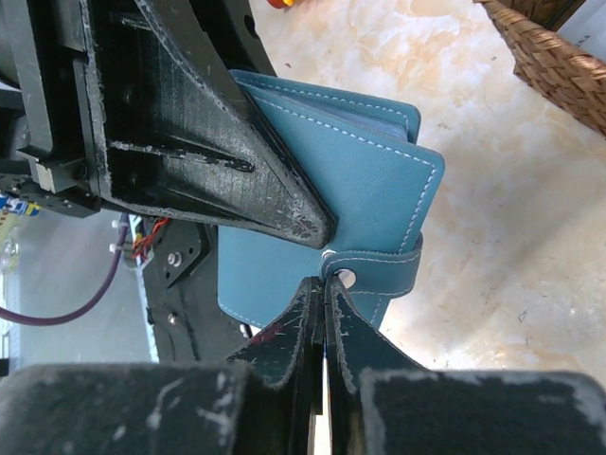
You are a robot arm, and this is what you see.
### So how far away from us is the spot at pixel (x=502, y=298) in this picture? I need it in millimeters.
197 mm

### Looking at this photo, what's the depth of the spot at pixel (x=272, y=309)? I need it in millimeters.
176 mm

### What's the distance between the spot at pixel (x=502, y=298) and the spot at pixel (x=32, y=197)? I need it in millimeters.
338 mm

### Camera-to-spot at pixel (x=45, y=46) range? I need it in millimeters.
129 mm

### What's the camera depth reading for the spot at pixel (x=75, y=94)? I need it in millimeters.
140 mm

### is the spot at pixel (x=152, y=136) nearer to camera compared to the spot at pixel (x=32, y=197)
yes

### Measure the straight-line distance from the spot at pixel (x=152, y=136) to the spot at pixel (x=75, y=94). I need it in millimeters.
27 mm

